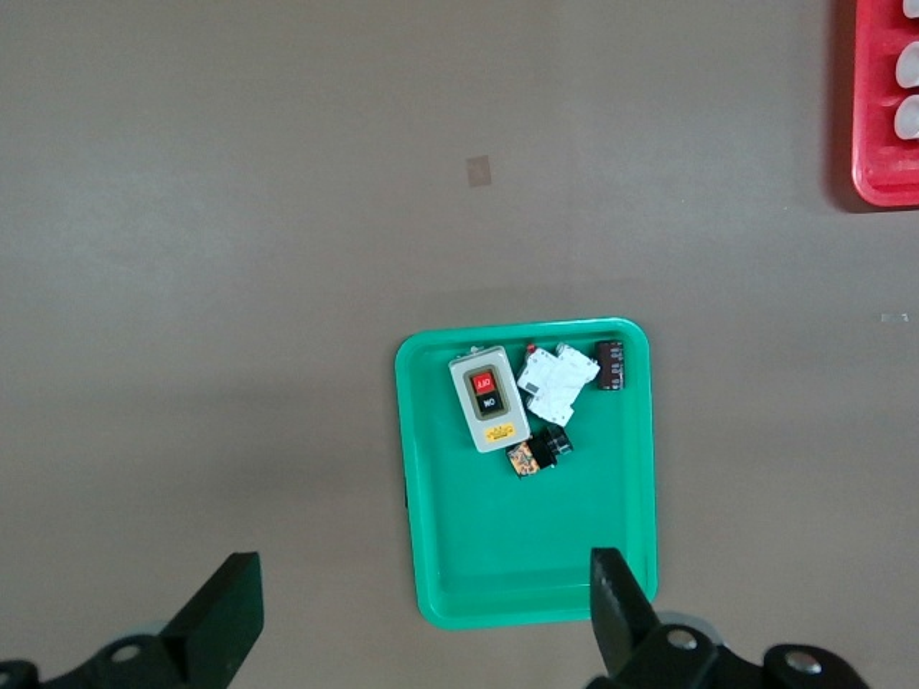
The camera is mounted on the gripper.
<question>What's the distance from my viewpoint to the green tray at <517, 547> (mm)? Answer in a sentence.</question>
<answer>I'd say 631 mm.</answer>
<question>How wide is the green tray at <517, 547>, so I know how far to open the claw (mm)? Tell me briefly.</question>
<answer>Approximately 267 mm.</answer>
